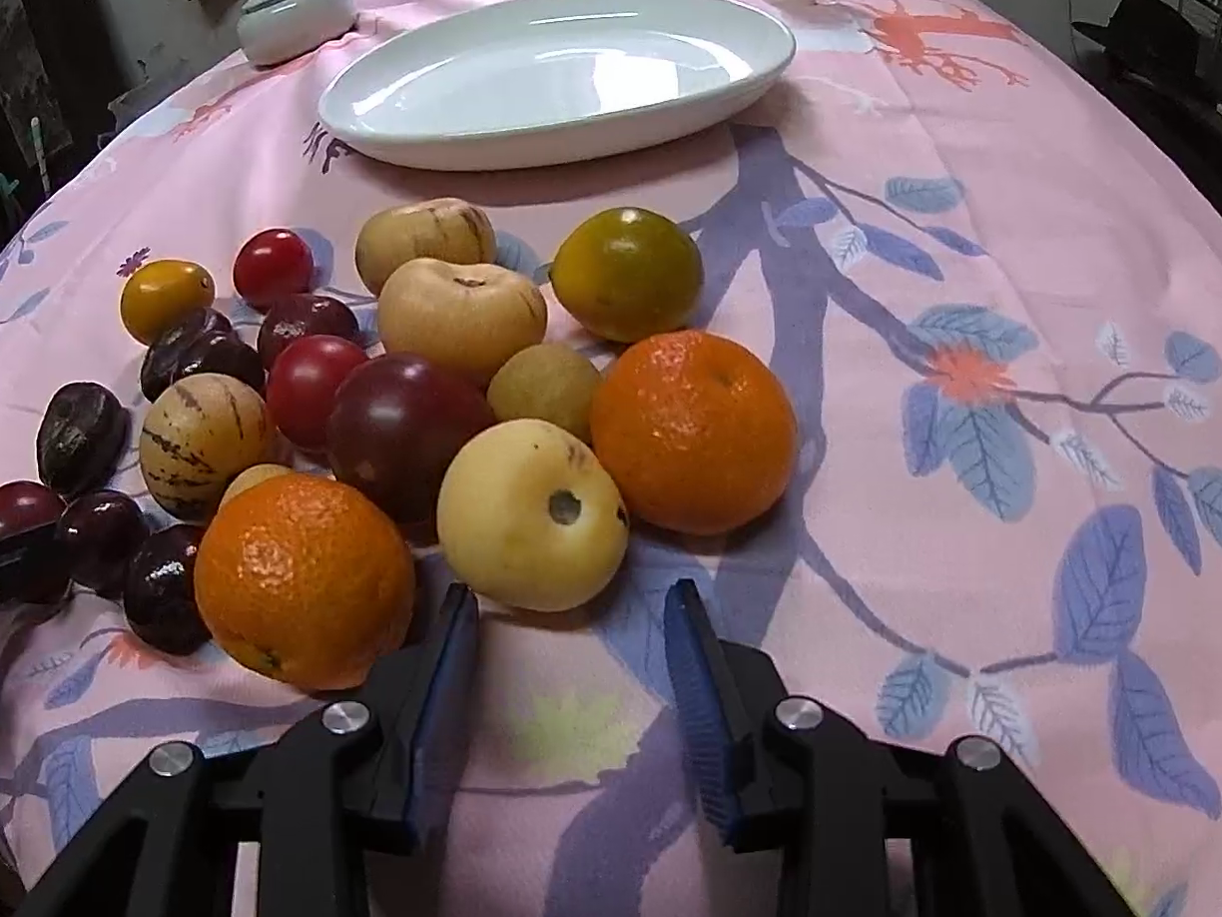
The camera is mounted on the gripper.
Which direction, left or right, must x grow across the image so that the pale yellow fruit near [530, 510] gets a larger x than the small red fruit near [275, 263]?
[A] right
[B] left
A
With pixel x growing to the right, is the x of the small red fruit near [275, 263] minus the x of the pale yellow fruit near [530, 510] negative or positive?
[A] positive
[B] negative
B
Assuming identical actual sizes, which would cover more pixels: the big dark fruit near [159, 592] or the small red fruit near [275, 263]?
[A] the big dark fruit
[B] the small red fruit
A
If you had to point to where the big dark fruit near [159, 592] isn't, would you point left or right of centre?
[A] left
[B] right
B
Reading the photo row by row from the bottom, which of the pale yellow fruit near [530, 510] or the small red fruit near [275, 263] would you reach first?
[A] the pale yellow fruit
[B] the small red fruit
A
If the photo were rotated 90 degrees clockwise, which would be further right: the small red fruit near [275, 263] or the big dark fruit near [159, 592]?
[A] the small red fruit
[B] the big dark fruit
A
